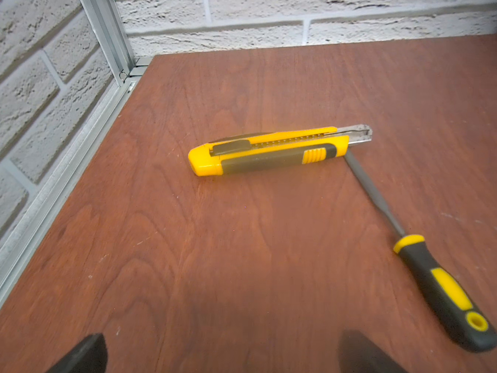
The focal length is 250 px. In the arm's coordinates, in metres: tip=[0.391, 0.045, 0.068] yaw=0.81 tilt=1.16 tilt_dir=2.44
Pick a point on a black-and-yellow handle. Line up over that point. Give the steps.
Black-and-yellow handle: at (471, 330)
Going straight down, the gripper lands at: (239, 364)
Offset right in the picture ≈ 0.117 m
Offset up in the picture ≈ 0.011 m
Picture right, in the arm's axes = (cos(yaw), sin(yaw)) = (cos(0.81), sin(0.81)) = (0.689, 0.724)
Picture up, in the arm's axes = (-sin(yaw), cos(yaw)) = (-0.724, 0.689)
Move = offset right * picture right + offset up * picture up = 0.117 * (0.689, 0.724) + 0.011 * (-0.724, 0.689) = (0.073, 0.092) m
Target = tip + move = (0.391, 0.045) + (0.073, 0.092) = (0.464, 0.137) m
Distance to move = sqrt(0.073^2 + 0.092^2) = 0.117 m
Lined up to begin with (within 0.02 m)? 0.117 >= 0.02, so no
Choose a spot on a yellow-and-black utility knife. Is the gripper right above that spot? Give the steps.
Yellow-and-black utility knife: at (246, 152)
Going straight down, the gripper lands at: (239, 364)
Offset right in the picture ≈ 0.013 m
Offset up in the picture ≈ 0.140 m
Picture right, in the arm's axes = (cos(yaw), sin(yaw)) = (cos(0.81), sin(0.81)) = (0.689, 0.724)
Picture up, in the arm's axes = (-sin(yaw), cos(yaw)) = (-0.724, 0.689)
Move = offset right * picture right + offset up * picture up = 0.013 * (0.689, 0.724) + 0.140 * (-0.724, 0.689) = (-0.092, 0.106) m
Target = tip + move = (0.391, 0.045) + (-0.092, 0.106) = (0.299, 0.151) m
Distance to move = sqrt((-0.092)^2 + 0.106^2) = 0.140 m
Lined up (within 0.02 m)? 0.140 >= 0.02, so no
